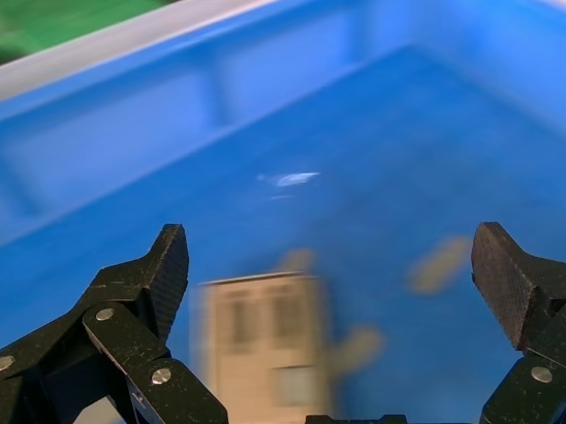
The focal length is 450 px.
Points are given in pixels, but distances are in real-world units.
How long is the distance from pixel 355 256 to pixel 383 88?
5.85 inches

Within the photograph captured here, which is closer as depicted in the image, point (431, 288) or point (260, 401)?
point (260, 401)

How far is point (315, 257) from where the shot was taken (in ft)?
0.823

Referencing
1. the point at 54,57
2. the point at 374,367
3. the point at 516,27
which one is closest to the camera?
the point at 374,367

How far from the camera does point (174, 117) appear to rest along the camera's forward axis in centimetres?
27.9

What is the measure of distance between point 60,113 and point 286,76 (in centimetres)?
14.7

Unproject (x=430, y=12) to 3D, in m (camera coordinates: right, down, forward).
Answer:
(0.114, -0.155, 0.342)

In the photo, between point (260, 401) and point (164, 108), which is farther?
point (164, 108)

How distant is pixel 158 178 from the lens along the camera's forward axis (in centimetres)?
28.8

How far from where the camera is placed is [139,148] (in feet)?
0.911

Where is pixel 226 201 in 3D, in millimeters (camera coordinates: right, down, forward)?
(-34, -6, 276)

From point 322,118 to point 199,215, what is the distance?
0.372ft

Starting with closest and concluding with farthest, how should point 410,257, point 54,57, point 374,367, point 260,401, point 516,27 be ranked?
1. point 260,401
2. point 374,367
3. point 410,257
4. point 516,27
5. point 54,57

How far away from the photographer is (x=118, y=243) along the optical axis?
260 mm

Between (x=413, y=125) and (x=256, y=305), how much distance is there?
0.182m

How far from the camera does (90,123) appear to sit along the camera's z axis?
9.86 inches

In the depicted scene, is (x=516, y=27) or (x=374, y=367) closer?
(x=374, y=367)

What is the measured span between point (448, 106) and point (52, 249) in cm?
27.7

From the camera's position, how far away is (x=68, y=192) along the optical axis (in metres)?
0.267

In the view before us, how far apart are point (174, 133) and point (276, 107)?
0.078 metres

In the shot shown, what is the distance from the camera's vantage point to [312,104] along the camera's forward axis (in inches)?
12.83

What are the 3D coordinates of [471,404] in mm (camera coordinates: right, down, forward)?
(85, 87, 198)

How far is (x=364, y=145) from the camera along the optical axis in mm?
301
